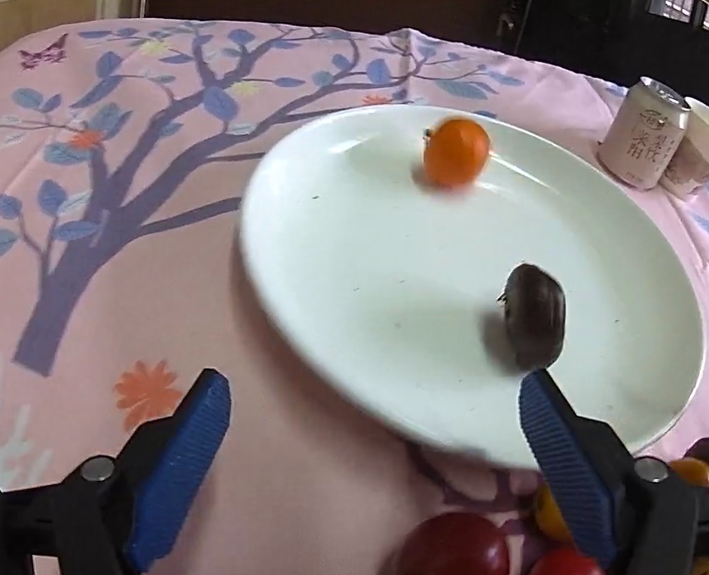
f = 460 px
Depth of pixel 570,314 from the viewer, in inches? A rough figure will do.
9 in
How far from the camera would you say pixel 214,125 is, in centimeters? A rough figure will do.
30 cm
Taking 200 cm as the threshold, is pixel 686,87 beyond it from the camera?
no
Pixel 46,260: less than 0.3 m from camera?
yes
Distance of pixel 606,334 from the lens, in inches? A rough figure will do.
9 in
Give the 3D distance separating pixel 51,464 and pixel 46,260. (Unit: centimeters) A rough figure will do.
11 cm
